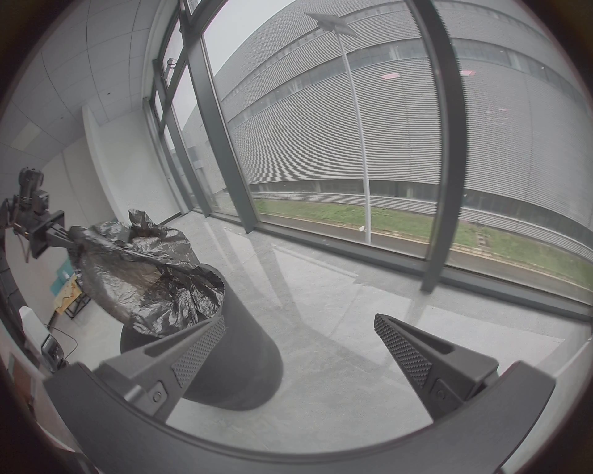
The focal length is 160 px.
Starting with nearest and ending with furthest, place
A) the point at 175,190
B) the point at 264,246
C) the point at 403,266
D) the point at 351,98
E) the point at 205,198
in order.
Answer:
1. the point at 351,98
2. the point at 403,266
3. the point at 264,246
4. the point at 205,198
5. the point at 175,190

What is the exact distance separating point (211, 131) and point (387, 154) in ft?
4.008

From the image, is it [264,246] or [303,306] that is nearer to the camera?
[303,306]

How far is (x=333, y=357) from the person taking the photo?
1.579ft

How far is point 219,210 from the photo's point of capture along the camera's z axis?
205.7 centimetres

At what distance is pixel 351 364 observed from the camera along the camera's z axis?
0.440 meters

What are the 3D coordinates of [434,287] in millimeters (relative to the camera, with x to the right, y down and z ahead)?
(637, 229, 564)

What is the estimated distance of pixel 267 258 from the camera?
110.2cm

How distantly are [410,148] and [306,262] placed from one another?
78.3 centimetres

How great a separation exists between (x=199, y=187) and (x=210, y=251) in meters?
1.237

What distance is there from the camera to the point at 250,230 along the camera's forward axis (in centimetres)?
148.7

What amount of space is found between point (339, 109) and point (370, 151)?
227 millimetres

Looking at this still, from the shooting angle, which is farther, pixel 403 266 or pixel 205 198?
pixel 205 198

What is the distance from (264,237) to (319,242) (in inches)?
21.28

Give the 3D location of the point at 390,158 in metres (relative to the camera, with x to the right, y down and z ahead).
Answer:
(0.377, -0.316, 0.535)

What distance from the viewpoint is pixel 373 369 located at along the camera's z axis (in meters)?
0.403

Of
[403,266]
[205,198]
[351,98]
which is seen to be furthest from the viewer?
[205,198]

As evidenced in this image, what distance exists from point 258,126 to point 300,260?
904mm

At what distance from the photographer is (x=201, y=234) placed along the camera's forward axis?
6.077ft

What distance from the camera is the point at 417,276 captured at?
2.129 feet

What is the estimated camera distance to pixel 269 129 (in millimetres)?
838

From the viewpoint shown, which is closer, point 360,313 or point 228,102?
point 360,313

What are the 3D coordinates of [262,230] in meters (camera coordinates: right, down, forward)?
(-0.305, -0.061, 1.459)
